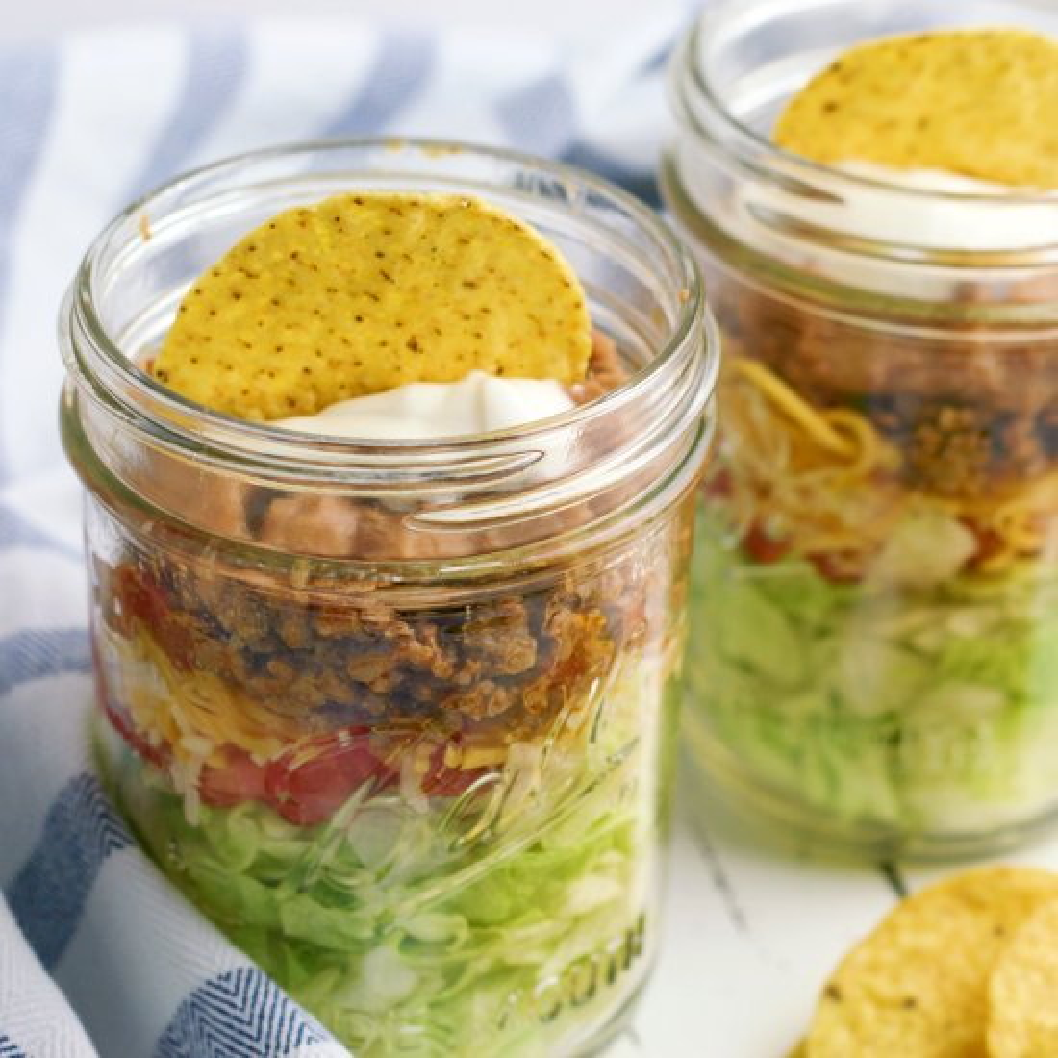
Tell me the distance from the camera to the white sour cream dollop at (439,410). Roughly is fine. Tell me briefly.

About 383 millimetres from the camera.

How long would a straight line from the jar rim at (326,449) to the diced tomato at (322,778) be? Roughly is fine. Tell me briefly.

About 46 millimetres apart.

how far away is the white sour cream dollop at (439,410) from the yellow tortilla chip on jar at (374,304)
Roughly is fine. Answer in a sentence.

That's roughly 18 millimetres.

How far from point (1012,760) is point (227,720)? Roughly is fine. Tell me briefly.

Best guess: 154 millimetres.

Estimate the distance between the camera and the yellow tortilla chip on jar at (374,304). Roughly is fine. Tell me briefly.

391 millimetres from the camera.

Measure point (1045,820) to point (587,841), straight line. Roughly is fine. Tell me briefly.

Straight line: 118 millimetres.

